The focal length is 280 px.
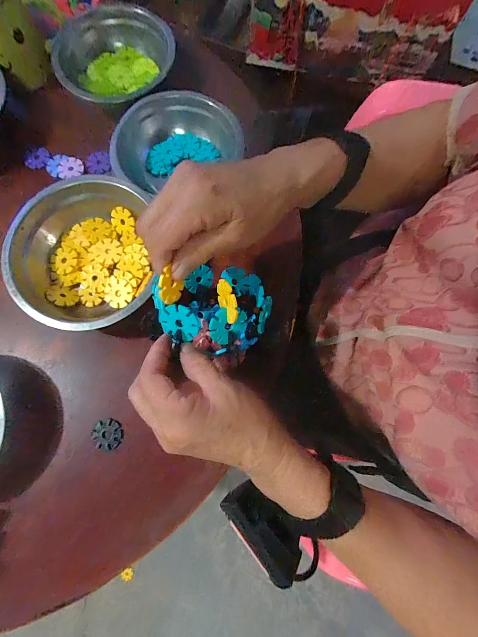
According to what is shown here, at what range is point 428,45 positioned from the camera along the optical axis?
60.0 centimetres

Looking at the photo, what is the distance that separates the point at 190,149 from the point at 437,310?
0.318 metres

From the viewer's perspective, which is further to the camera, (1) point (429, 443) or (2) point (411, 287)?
(2) point (411, 287)

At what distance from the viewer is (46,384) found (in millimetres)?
286

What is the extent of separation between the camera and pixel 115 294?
11.93 inches

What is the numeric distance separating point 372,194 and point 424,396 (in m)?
0.190

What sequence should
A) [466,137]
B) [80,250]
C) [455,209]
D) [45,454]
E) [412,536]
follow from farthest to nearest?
[80,250] > [45,454] > [466,137] > [455,209] > [412,536]

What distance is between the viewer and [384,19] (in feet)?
1.843

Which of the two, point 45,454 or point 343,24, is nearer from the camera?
point 45,454

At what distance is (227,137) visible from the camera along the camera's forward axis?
0.346 meters

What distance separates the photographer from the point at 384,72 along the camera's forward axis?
2.098 feet

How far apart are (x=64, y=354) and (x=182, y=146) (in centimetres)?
28.4

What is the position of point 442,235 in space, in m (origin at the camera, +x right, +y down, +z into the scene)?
(0.139, -0.056, 0.212)

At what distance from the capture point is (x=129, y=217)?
1.046ft

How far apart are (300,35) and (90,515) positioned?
85.3 centimetres

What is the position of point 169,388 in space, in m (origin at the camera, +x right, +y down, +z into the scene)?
(-0.048, 0.048, 0.184)

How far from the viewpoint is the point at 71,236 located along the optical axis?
31.9 centimetres

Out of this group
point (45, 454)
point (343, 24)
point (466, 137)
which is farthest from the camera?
point (343, 24)

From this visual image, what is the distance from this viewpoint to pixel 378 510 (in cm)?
20.7

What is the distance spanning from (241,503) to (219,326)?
0.142 m

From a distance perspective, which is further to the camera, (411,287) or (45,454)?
(45,454)

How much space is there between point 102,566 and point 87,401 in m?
0.155

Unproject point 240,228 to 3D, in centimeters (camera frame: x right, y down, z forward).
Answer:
(-0.1, -5.9, 19.3)
